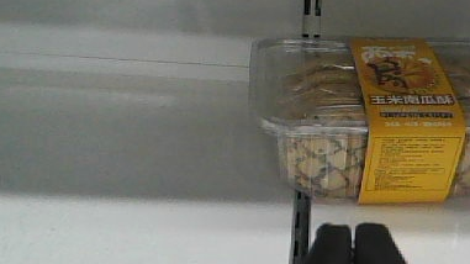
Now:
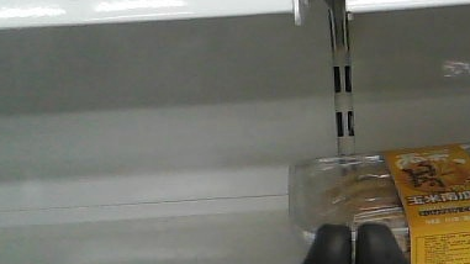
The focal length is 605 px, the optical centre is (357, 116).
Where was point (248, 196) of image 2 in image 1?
[206, 64]
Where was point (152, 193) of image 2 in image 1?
[104, 49]
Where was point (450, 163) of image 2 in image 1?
[416, 62]
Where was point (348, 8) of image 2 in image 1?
out of view
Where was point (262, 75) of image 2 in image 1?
out of view
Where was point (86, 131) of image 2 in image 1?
out of view
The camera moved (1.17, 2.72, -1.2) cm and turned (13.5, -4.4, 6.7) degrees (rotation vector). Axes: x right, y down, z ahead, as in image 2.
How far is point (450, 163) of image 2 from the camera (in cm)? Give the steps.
In image 1: (416, 62)
Lens distortion: small
Without the rotation = (416, 62) rotated by (-13.5, 4.4, -6.7) degrees = (466, 196)
Shift in y = 196 - 163 = 33 px
Pixels from centre = 196 - 116 = 80 px
Depth = (focal length * move down - pixels from centre * move ahead) / shift = (605 * 2.72 - 80 * (-1.2)) / 33 = (1645.6 - (-96)) / 33 = 1741.6 / 33 = 52.8 cm
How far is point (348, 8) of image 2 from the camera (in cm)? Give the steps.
In image 1: out of view, so can't triangulate
Depth by eye ≈ 22.3 cm
